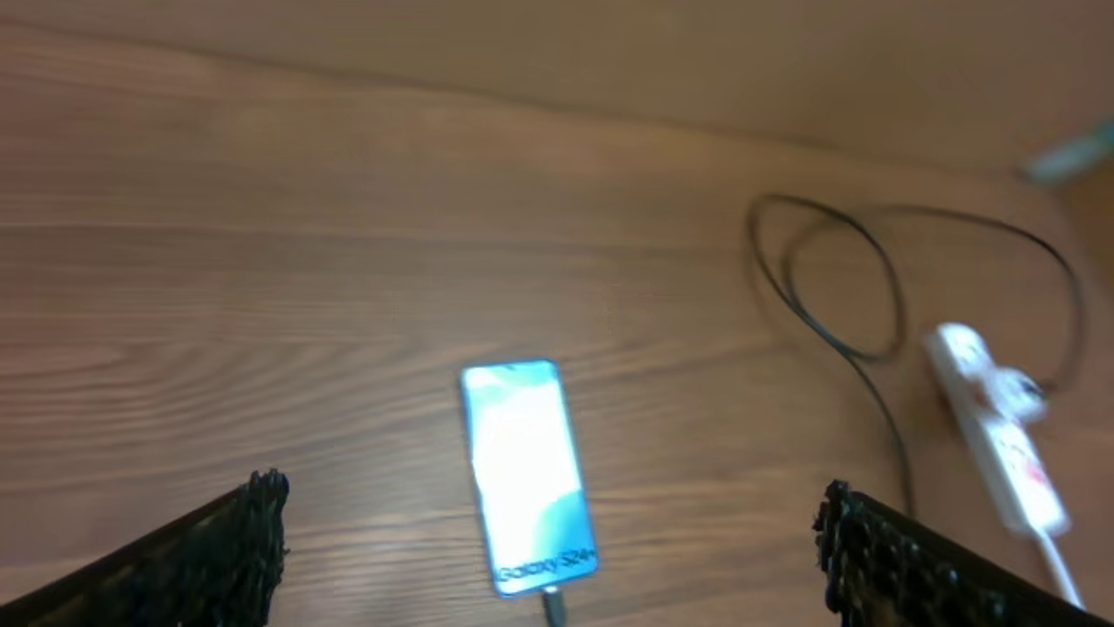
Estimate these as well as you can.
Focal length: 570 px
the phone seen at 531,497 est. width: 7.6 centimeters.
